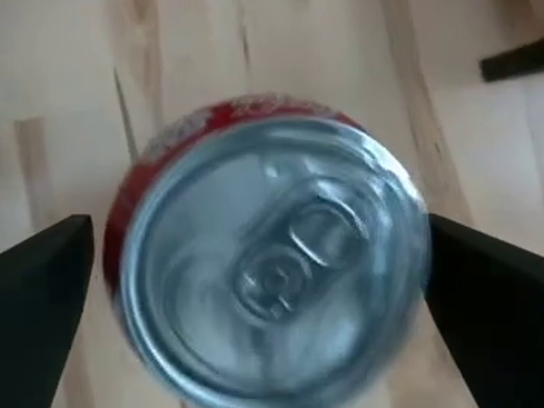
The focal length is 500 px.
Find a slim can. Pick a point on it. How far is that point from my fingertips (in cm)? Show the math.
Where the fingertips would meet: pixel (265, 241), depth ≈ 10.9 cm
Slim can: pixel (268, 250), depth ≈ 8.6 cm
Ahead = object depth - fingertip depth = 8.6 - 10.9 = -2.3 cm
Right of the fingertips ≈ -0.2 cm
Down from the fingertips ≈ -0.2 cm
Total distance = √(ahead² + right² + down²) = √((-2.3)² + (-0.2)² + (-0.2)²) = 2.3 cm
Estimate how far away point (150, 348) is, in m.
0.09
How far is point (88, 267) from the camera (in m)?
0.11
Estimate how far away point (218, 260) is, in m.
0.09
